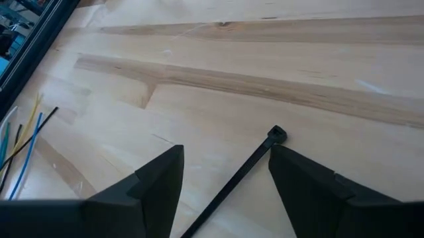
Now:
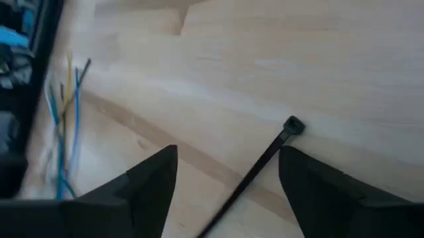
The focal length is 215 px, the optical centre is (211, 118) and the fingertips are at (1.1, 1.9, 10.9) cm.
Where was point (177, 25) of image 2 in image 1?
[144, 99]
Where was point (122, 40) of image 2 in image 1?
[92, 98]
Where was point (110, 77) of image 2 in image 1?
[72, 130]
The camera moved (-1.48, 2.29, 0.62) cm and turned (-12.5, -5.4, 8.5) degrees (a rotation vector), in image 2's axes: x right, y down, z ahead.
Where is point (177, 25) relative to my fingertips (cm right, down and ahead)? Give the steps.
In image 1: (144, 99)
Lens distortion: small
Corrected for the turn = (144, 99) rotated by (12.5, 5.4, -8.5) degrees = (158, 60)
Parallax in y = 60 − 25 = 35 px
Pixels from centre = 60 − 118 = -58 px
Depth = (focal length × move down − pixels from centre × move ahead) / parallax = (215 × 2.29 − (-58) × 0.62) / 35 = (492.35 − (-35.96)) / 35 = 528.31 / 35 = 15.1 cm
Right of the camera = (x − centre x) × depth / focal length = (177 − 211) × 15.1 / 215 = -2.4 cm
Down from the camera = (y − centre y) × depth / focal length = (25 − 118) × 15.1 / 215 = -6.5 cm
From the fingertips = (right, down, depth) − fingertips = (-2.4, -6.5, 15.1) − (1.1, 1.9, 10.9) = (-3.5, -8.4, 4.2) cm
Between the fingers? no
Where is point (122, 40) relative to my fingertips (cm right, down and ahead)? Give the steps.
In image 1: (92, 98)
Lens distortion: small
Corrected for the turn = (92, 98) rotated by (12.5, 5.4, -8.5) degrees = (109, 68)
Parallax in y = 68 − 40 = 28 px
Pixels from centre = 68 − 118 = -50 px
Depth = (focal length × move down − pixels from centre × move ahead) / parallax = (215 × 2.29 − (-50) × 0.62) / 28 = (492.35 − (-31)) / 28 = 523.35 / 28 = 18.7 cm
Right of the camera = (x − centre x) × depth / focal length = (122 − 211) × 18.7 / 215 = -7.7 cm
Down from the camera = (y − centre y) × depth / focal length = (40 − 118) × 18.7 / 215 = -6.8 cm
From the fingertips = (right, down, depth) − fingertips = (-7.7, -6.8, 18.7) − (1.1, 1.9, 10.9) = (-8.8, -8.7, 7.8) cm
Between the fingers? no
